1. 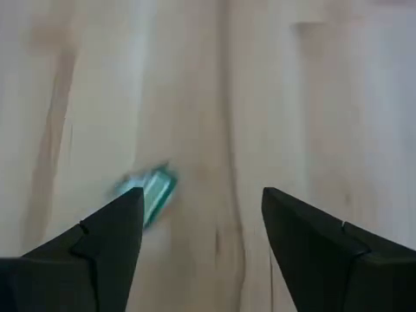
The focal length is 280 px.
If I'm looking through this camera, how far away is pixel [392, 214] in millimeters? Roughly 138 millimeters.
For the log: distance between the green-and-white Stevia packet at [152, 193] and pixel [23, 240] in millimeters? About 74 millimeters apart.
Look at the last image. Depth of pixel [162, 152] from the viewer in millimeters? Its depth is about 148 millimeters.
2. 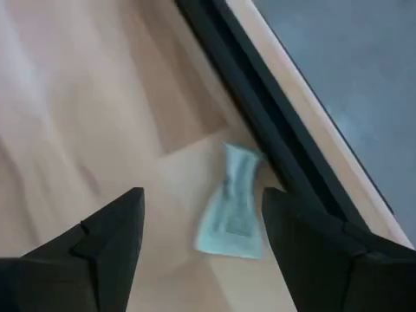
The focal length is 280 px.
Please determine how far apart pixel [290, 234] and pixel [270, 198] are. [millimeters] Estimated: 17 millimeters.
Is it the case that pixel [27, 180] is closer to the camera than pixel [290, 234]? No.
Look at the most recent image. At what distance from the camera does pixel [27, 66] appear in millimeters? Approximately 160 millimeters.
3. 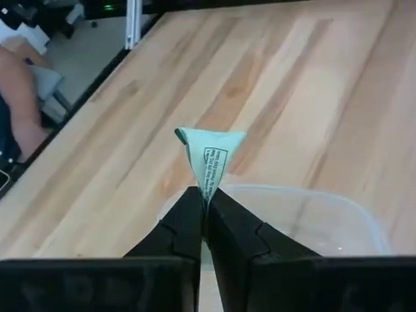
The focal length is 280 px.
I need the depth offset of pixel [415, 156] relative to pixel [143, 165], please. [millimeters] My estimate is -93 millimeters.
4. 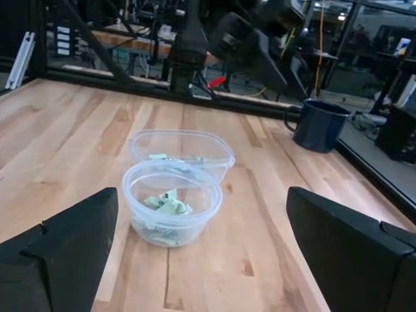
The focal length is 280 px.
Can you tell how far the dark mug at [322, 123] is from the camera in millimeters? The dark mug at [322, 123] sits about 596 millimeters away.
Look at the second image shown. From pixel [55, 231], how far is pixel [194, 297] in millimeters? About 86 millimeters, straight-line.
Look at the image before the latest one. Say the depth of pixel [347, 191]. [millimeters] Depth: 224 millimeters.
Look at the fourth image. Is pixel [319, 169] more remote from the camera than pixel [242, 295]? Yes.
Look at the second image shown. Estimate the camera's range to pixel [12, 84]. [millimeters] Around 157 millimeters.
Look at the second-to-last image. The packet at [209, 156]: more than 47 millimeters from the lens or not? Yes.
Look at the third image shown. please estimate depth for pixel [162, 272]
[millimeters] It's 35 millimeters away.
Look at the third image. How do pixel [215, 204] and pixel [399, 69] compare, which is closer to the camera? Pixel [215, 204], by the look of it.
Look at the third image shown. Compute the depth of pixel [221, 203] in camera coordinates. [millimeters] That's 91 millimeters.
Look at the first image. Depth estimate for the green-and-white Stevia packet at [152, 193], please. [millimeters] About 130 millimeters.
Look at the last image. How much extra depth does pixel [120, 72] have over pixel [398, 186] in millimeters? I'd say 177 millimeters.
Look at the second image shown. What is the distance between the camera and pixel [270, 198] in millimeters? About 102 millimeters from the camera.
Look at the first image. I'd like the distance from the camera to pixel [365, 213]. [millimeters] Roughly 138 millimeters.
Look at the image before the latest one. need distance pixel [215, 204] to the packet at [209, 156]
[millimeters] They're about 22 millimeters apart.
